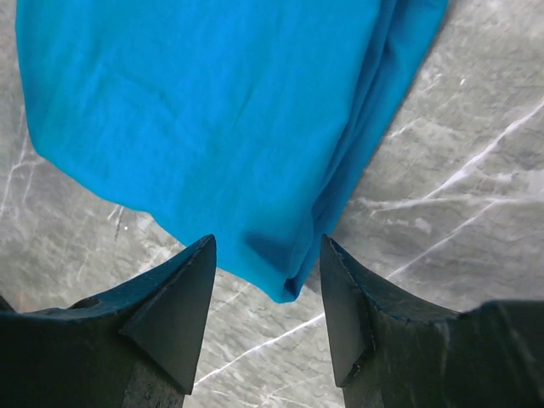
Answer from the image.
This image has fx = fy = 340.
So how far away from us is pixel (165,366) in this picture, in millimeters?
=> Its depth is about 84 mm.
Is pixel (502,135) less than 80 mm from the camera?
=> no
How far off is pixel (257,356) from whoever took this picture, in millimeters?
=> Roughly 243 mm from the viewpoint.
